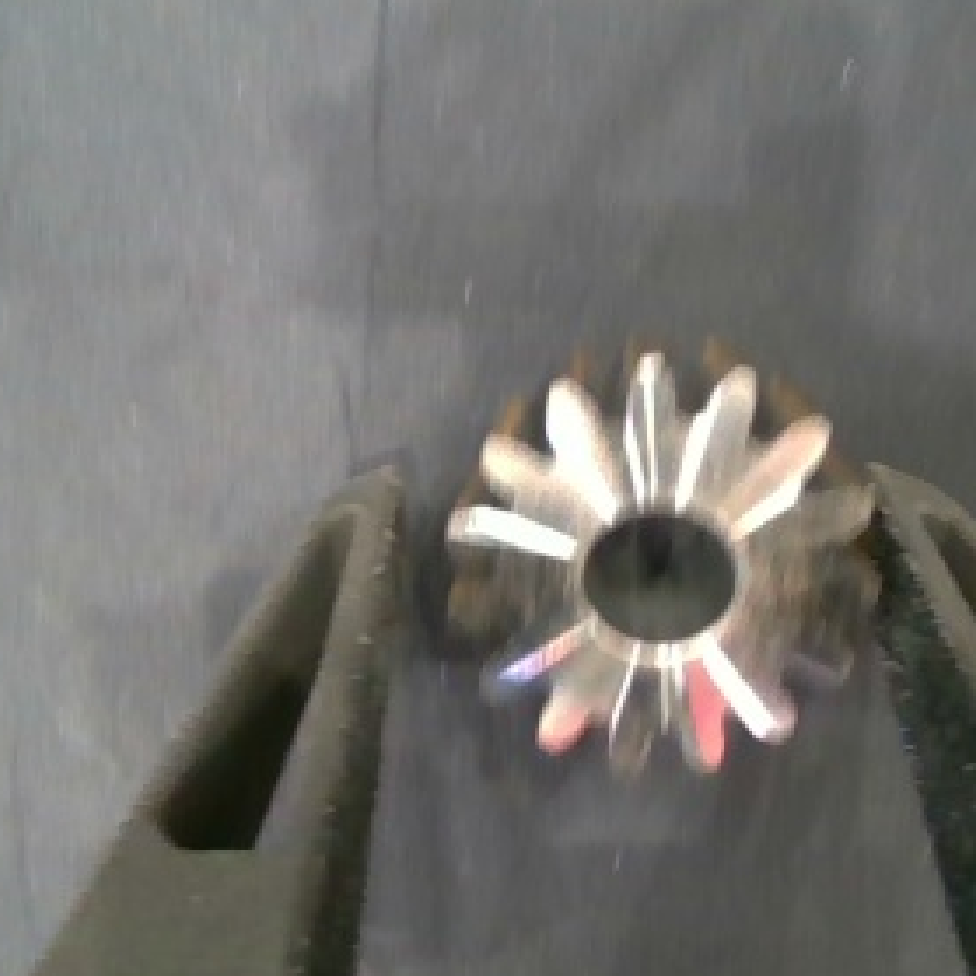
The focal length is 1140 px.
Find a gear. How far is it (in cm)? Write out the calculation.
Location: (690, 585)
Endpoints: (629, 395), (721, 761)
Size in the image = sqrt((721 - 629)^2 + (761 - 395)^2) = 377 px
True size: about 3.7 cm
Depth = focal length * true size / size in the image = 1140 * 3.7 / 377 = 11.2 cm
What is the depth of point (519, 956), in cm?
15.6
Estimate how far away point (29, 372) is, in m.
0.133
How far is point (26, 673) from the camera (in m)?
0.146
